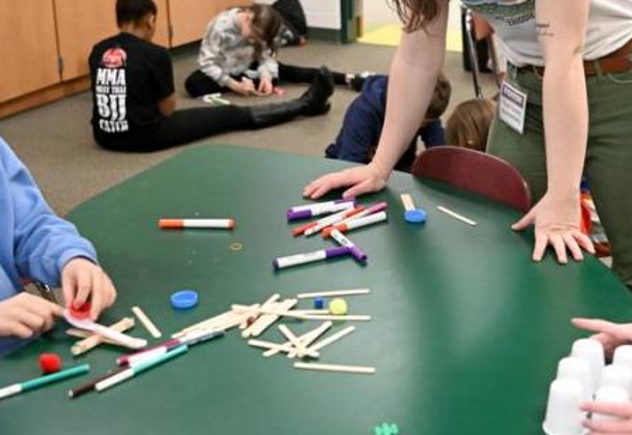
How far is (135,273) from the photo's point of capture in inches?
66.9

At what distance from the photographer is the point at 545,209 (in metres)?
1.73

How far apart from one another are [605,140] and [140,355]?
1.08 m

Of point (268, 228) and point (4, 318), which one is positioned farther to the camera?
point (268, 228)

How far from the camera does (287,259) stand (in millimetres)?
1701

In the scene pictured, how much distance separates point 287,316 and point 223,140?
3674 millimetres

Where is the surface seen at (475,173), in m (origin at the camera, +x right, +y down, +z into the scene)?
(0.33, -0.09, 2.05)

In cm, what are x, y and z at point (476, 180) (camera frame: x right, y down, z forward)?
(33, -8, 205)

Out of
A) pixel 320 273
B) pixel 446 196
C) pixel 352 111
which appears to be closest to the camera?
pixel 320 273

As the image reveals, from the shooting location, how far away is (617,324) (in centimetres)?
144

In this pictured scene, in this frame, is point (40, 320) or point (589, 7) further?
point (589, 7)

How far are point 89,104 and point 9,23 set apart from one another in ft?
2.10

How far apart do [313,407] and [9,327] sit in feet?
1.53

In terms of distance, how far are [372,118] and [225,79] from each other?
2.77 meters

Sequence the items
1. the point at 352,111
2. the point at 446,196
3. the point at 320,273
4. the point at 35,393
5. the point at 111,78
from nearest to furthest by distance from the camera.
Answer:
the point at 35,393, the point at 320,273, the point at 446,196, the point at 352,111, the point at 111,78

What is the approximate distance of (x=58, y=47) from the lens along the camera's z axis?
5692 millimetres

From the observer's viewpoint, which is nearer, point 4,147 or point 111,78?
point 4,147

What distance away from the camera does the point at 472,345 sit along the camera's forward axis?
1429mm

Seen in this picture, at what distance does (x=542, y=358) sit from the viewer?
4.55ft

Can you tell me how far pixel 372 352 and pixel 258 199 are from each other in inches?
25.7

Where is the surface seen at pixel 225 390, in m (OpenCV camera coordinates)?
(-0.12, 0.23, 1.34)

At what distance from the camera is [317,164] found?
2186 millimetres

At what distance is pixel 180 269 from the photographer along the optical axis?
1707 mm
